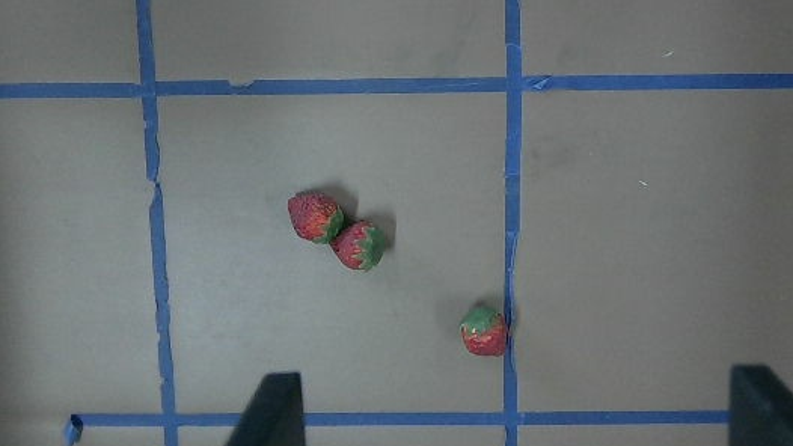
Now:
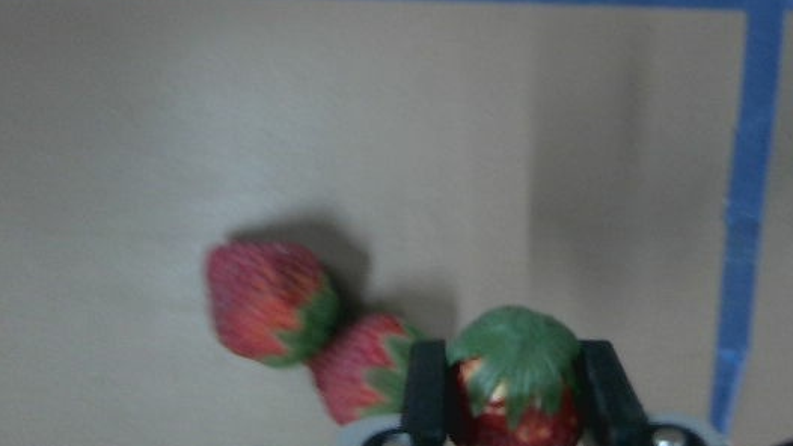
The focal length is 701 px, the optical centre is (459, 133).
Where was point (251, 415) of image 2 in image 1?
[309, 272]
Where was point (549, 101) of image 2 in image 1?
[429, 131]
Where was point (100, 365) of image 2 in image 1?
[242, 253]
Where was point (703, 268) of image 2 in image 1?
[497, 198]
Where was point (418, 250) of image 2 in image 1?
[378, 196]
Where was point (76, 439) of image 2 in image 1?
[231, 288]
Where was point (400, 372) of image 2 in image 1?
[372, 241]
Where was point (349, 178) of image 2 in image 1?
[348, 167]
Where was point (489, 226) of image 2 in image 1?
[407, 184]
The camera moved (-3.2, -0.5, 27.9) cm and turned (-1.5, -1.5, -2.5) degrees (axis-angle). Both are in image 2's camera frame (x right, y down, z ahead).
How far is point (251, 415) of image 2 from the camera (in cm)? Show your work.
Match in image 1: (309, 272)
Lens distortion: small
Without the rotation = (309, 272) rotated by (1.5, 1.5, 2.5) degrees = (323, 246)
Parallax in y = 246 − 415 = -169 px
Pixels from centre = 246 − 133 = 113 px
Depth = (focal length × move down − pixels from centre × move ahead) ÷ parallax = (701 × (-0.5) − 113 × 27.9) ÷ (-169) = (-350.5 − 3152.7) ÷ (-169) = -3503.2 ÷ (-169) = 20.7 cm
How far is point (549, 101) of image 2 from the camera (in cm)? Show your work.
Match in image 1: (429, 131)
Lens distortion: small
Without the rotation = (429, 131) rotated by (1.5, 1.5, 2.5) degrees = (448, 112)
Parallax in x = 448 − 549 = -101 px
Pixels from centre = 448 − 459 = -11 px
Depth = (focal length × move right − pixels from centre × move ahead) ÷ parallax = (701 × (-3.2) − (-11) × 27.9) ÷ (-101) = (-2243.2 − (-306.9)) ÷ (-101) = -1936.3 ÷ (-101) = 19.2 cm
